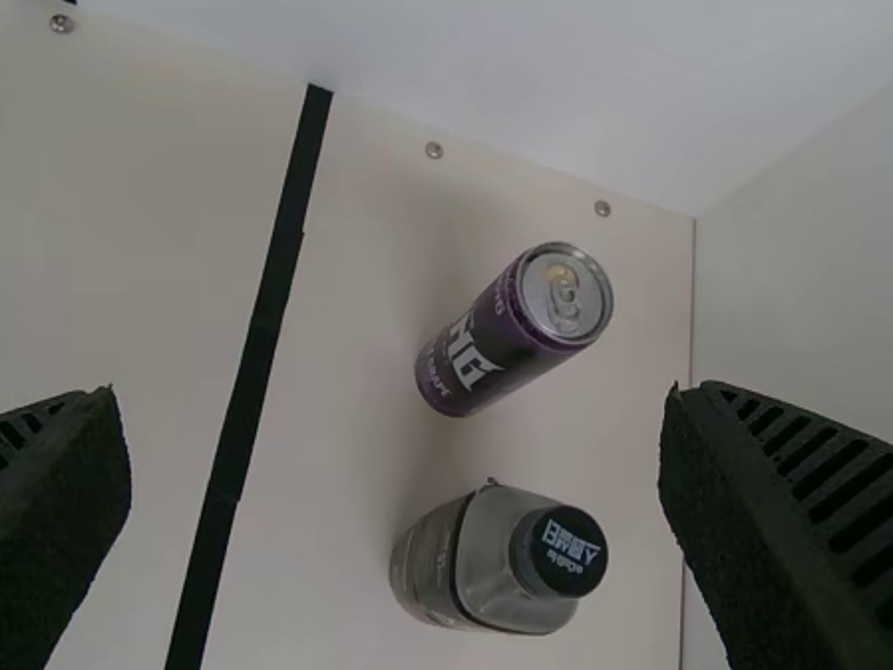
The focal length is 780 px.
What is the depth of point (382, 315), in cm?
51.4
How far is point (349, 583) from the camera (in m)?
0.454
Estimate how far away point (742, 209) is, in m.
0.581
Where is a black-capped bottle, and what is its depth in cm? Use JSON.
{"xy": [504, 557], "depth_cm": 34.1}
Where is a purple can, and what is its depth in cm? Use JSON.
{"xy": [543, 309], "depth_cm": 38.0}
